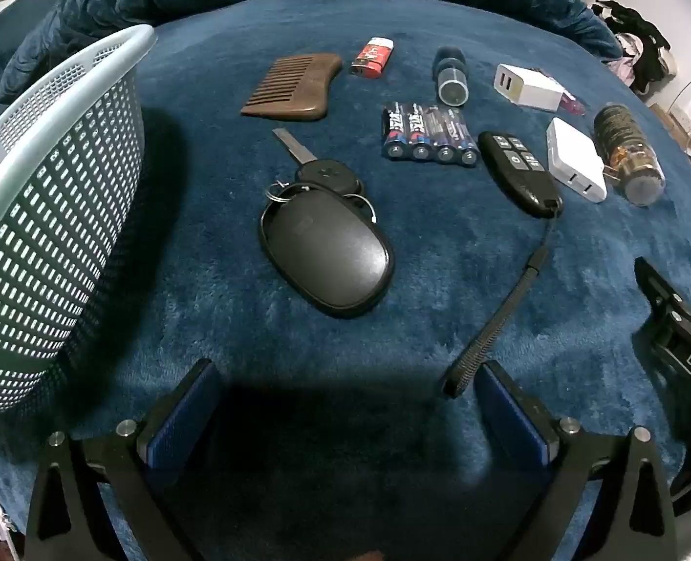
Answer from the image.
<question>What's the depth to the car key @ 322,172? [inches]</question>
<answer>5.2 inches.</answer>
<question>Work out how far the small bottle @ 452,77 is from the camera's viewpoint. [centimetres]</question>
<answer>That's 16.1 centimetres.</answer>
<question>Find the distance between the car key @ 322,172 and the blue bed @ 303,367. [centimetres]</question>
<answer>I'd say 8.6 centimetres.</answer>
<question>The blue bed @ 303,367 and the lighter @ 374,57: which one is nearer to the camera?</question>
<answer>That would be the blue bed.</answer>
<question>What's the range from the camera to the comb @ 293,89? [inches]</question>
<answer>Estimated at 6.6 inches.</answer>
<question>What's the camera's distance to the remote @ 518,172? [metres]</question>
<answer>0.136 metres or so.</answer>
